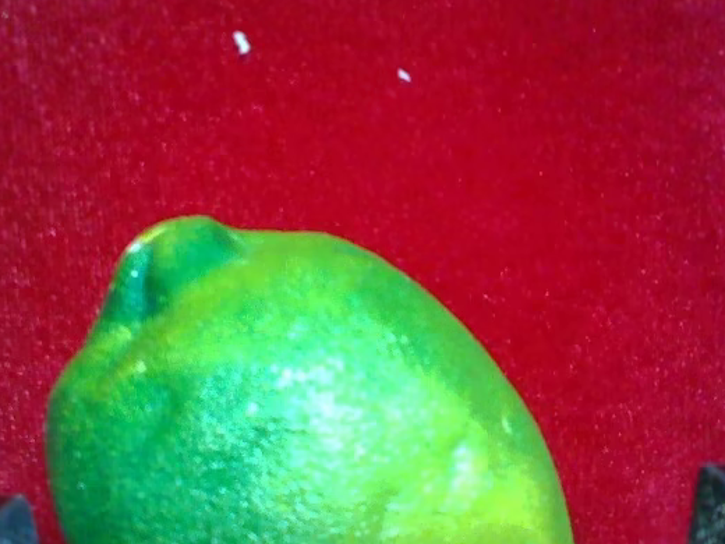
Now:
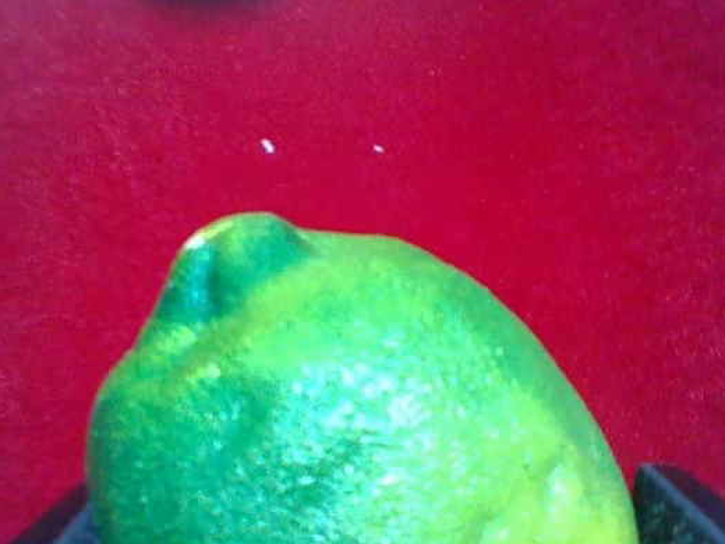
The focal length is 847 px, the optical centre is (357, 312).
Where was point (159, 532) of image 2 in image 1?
moved
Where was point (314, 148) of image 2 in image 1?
[311, 57]
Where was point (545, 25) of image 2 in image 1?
out of view
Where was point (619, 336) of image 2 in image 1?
[690, 393]
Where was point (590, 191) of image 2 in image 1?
[687, 186]
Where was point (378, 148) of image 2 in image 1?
[403, 75]
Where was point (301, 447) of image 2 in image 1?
moved
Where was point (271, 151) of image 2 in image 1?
[245, 49]
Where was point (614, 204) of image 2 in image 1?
[715, 209]
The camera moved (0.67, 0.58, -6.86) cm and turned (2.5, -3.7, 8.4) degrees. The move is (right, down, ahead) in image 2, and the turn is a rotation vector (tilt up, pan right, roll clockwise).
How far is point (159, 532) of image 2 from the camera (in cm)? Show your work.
Same point in image 1: it moved, so can't triangulate
Depth: about 8.7 cm
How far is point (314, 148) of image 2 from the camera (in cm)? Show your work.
Same point in image 1: (311, 57)
Lens distortion: small
Corrected for the turn = (311, 57) rotated by (-2.5, 3.7, -8.4) degrees = (332, 103)
Parallax in y = 103 - 148 = -45 px
Pixels from centre = 103 - 312 = -209 px
Depth = (focal length * move down - pixels from centre * move ahead) / parallax = (847 * 0.58 - (-209) * (-6.86)) / (-45) = (491.26 - 1433.74) / (-45) = -942.48 / (-45) = 20.9 cm
